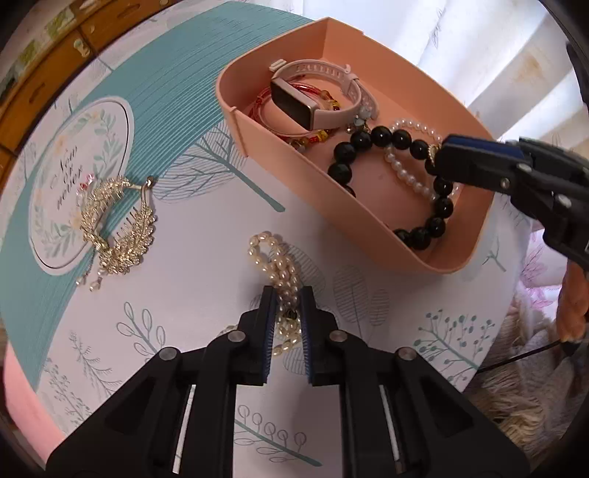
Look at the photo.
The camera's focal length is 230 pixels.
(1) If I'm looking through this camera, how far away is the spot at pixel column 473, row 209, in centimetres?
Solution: Roughly 11.1 cm.
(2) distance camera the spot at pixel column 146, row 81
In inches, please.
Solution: 6.6 in, roughly.
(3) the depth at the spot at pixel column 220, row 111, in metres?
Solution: About 0.155 m from the camera.
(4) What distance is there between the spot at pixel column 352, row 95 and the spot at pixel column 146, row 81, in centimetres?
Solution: About 21.0 cm, straight-line.
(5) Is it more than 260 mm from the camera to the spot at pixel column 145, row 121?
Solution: No.
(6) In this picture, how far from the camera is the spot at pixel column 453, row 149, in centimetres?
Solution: About 8.2 cm from the camera.
